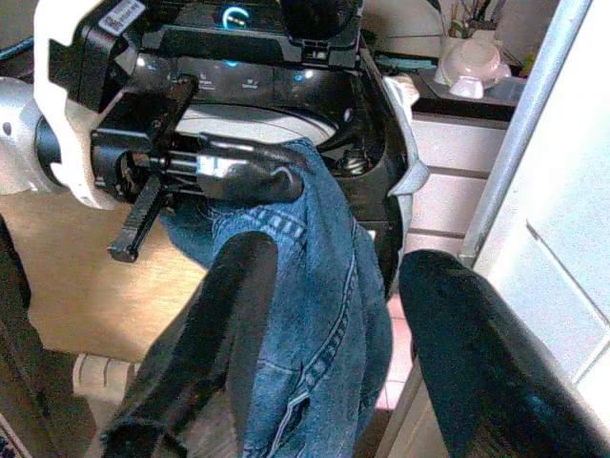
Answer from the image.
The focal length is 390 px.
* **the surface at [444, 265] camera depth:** 87 mm
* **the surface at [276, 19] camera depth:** 661 mm
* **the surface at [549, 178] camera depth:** 284 mm
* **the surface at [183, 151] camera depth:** 198 mm
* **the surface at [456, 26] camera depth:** 1040 mm
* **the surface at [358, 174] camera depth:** 409 mm
